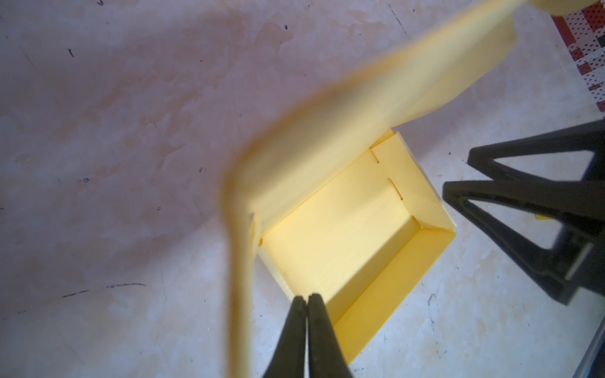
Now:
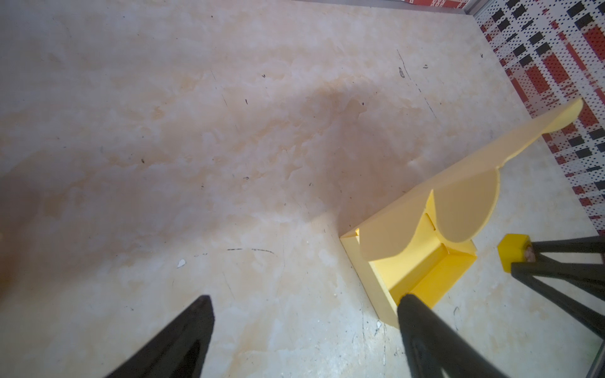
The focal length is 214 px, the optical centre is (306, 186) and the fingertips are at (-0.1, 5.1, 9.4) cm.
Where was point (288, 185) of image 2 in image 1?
[161, 178]
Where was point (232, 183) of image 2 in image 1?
[59, 194]
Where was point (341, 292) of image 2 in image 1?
[260, 314]
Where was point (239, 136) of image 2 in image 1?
[63, 113]
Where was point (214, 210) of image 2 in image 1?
[29, 242]
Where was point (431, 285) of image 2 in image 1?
[398, 274]
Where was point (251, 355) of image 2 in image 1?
out of view
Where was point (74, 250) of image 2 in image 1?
out of view
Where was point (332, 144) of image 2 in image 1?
[236, 101]
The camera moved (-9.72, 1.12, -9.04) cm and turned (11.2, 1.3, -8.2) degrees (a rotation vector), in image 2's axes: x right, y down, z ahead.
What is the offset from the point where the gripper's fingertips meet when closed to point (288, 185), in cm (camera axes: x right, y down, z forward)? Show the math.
Same point in image 1: (161, 178)
Lens distortion: small
Without the rotation = (161, 178) rotated by (-11.2, -1.3, 8.2) degrees = (153, 199)
Parallax in x = 153 − 288 = -135 px
Pixels from centre = 153 − 306 = -153 px
Depth = (focal length × move right − pixels from centre × move ahead) ÷ parallax = (214 × (-9.72) − (-153) × (-9.04)) ÷ (-135) = (-2080.08 − 1383.12) ÷ (-135) = -3463.2 ÷ (-135) = 25.7 cm
Right of the camera = (x − centre x) × depth ÷ focal length = (288 − 306) × 25.7 ÷ 214 = -2.2 cm
Down from the camera = (y − centre y) × depth ÷ focal length = (185 − 186) × 25.7 ÷ 214 = -0.1 cm
From the fingertips = (right, down, depth) − fingertips = (-2.2, -0.1, 25.7) − (-0.1, 5.1, 9.4) = (-2.1, -5.2, 16.3) cm
Is that point where the fingertips would close? no
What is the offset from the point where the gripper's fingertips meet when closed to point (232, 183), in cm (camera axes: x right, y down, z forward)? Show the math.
Same point in image 1: (59, 194)
Lens distortion: small
Without the rotation = (59, 194) rotated by (-11.2, -1.3, 8.2) degrees = (43, 200)
Parallax in x = 43 − 232 = -189 px
Pixels from centre = 43 − 306 = -263 px
Depth = (focal length × move right − pixels from centre × move ahead) ÷ parallax = (214 × (-9.72) − (-263) × (-9.04)) ÷ (-189) = (-2080.08 − 2377.52) ÷ (-189) = -4457.6 ÷ (-189) = 23.6 cm
Right of the camera = (x − centre x) × depth ÷ focal length = (232 − 306) × 23.6 ÷ 214 = -8.2 cm
Down from the camera = (y − centre y) × depth ÷ focal length = (183 − 186) × 23.6 ÷ 214 = -0.3 cm
From the fingertips = (right, down, depth) − fingertips = (-8.2, -0.3, 23.6) − (-0.1, 5.1, 9.4) = (-8.1, -5.4, 14.2) cm
Is that point where the fingertips would close? no
